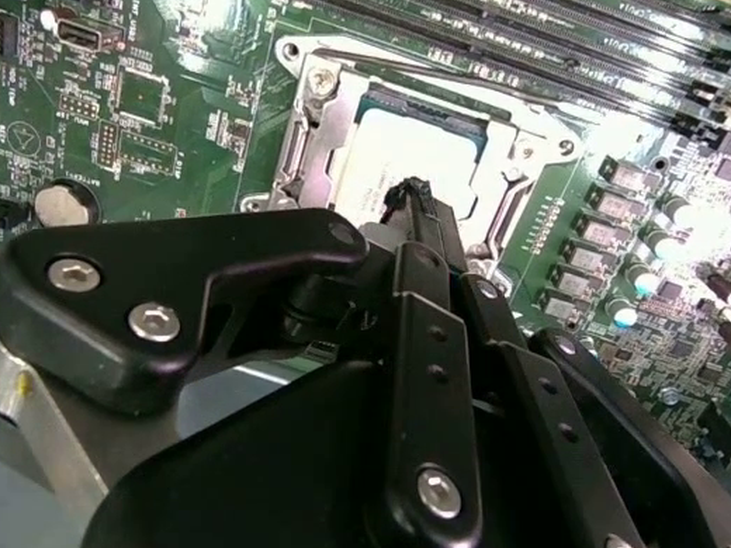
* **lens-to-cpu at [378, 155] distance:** 181 mm
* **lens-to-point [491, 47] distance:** 168 mm
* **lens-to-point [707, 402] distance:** 221 mm
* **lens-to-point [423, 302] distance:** 103 mm
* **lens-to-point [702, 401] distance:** 221 mm
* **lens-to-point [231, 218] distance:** 104 mm
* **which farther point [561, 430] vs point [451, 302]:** point [451, 302]
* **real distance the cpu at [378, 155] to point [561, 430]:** 117 mm
